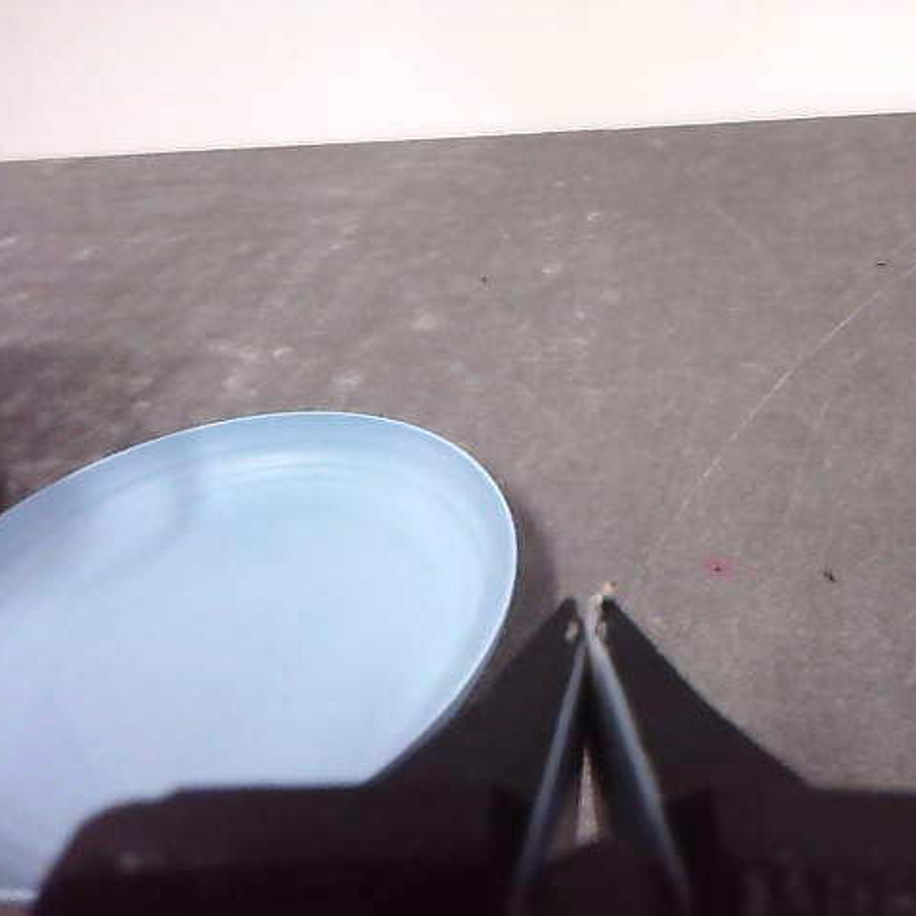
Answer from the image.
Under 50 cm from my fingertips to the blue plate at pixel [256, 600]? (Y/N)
Y

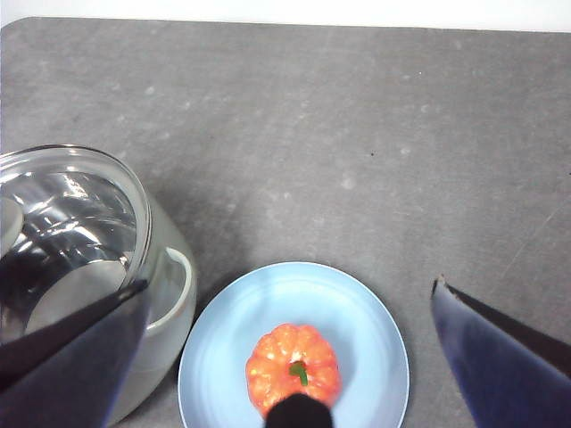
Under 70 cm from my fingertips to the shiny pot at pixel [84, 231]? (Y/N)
Y

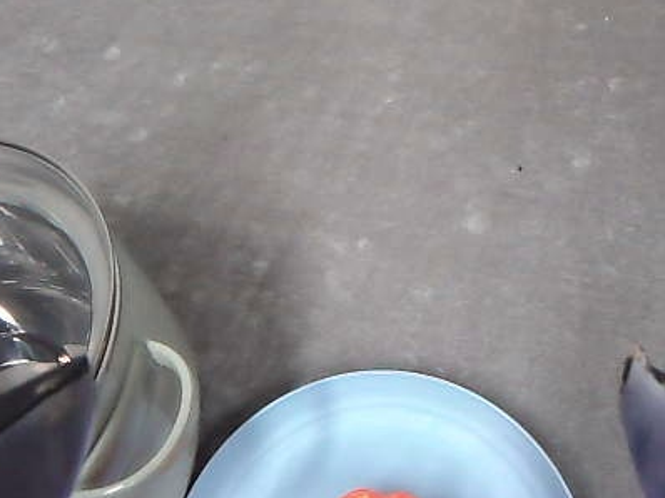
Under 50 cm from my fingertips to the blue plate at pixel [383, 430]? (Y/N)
Y

